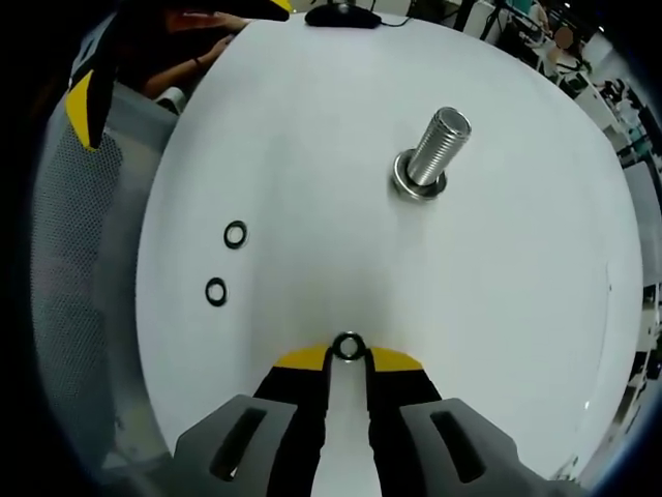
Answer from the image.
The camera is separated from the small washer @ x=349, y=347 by 0.12 m.
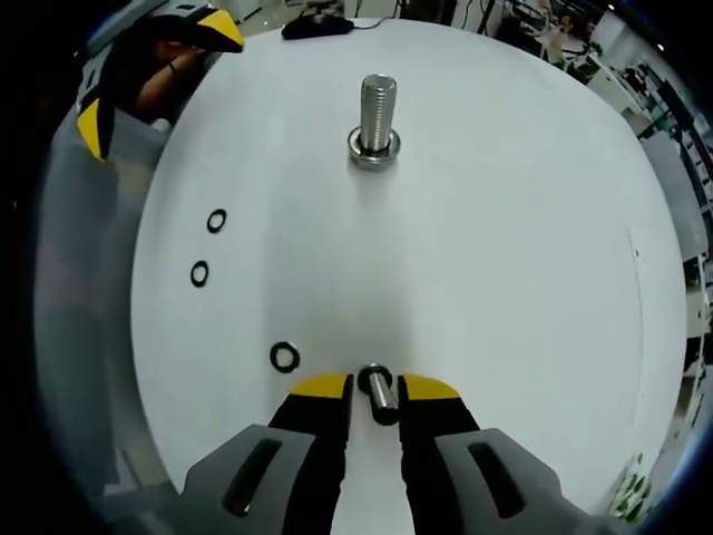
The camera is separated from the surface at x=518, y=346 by 0.13 m.
